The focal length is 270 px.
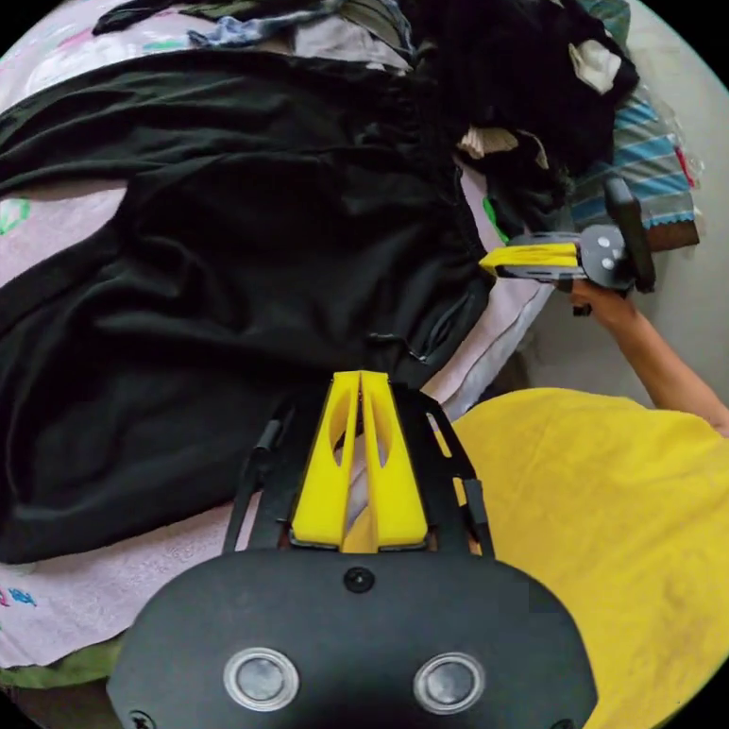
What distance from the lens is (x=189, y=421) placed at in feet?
0.620

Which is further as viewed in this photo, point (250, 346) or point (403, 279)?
point (403, 279)

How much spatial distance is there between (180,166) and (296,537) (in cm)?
27.1

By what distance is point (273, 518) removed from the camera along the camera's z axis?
6.1cm

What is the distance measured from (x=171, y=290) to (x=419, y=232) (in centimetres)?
29.5

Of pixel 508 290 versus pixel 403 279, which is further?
pixel 508 290

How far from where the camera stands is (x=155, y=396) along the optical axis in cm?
17.5

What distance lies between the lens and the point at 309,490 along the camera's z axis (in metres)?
0.069

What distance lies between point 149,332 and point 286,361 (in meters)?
0.121

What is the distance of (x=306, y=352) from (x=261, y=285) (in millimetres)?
77

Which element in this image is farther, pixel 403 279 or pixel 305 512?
pixel 403 279

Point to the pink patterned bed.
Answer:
[37,579]

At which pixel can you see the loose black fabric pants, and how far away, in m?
(206, 296), 0.199 m

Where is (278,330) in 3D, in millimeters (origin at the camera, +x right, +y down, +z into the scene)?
(-78, -32, 231)

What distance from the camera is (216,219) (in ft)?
0.627

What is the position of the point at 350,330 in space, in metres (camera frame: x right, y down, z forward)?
(-0.014, -0.035, 0.278)

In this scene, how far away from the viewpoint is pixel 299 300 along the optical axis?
9.88 inches

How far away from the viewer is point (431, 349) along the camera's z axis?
0.322 meters

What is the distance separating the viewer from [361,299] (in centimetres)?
28.5
